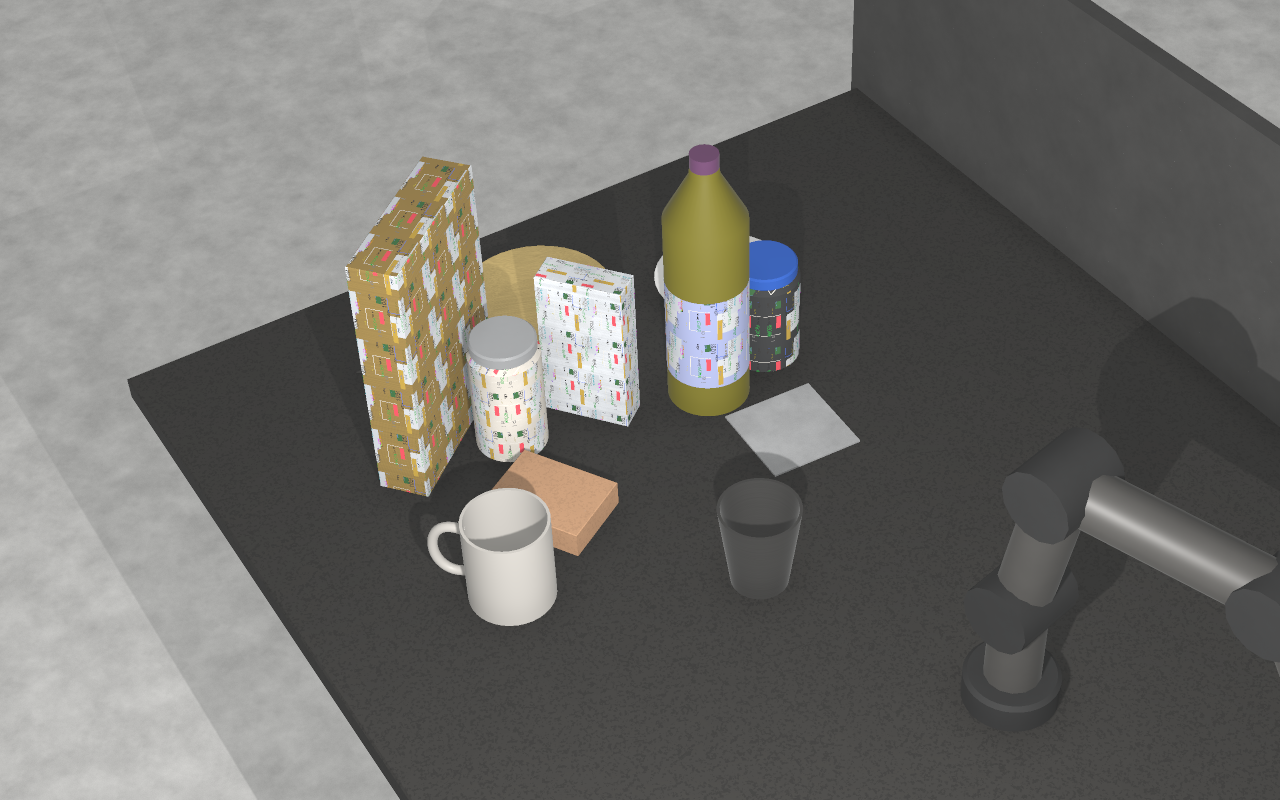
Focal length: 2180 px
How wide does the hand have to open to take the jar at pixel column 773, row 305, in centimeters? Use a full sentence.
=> The jar at pixel column 773, row 305 has a width of 5 cm.
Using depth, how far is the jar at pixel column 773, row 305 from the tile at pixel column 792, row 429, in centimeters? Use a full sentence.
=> The tile at pixel column 792, row 429 lies at a distance from the jar at pixel column 773, row 305 of about 13 cm.
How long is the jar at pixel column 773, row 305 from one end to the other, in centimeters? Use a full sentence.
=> End to end, the jar at pixel column 773, row 305 spans about 14 cm.
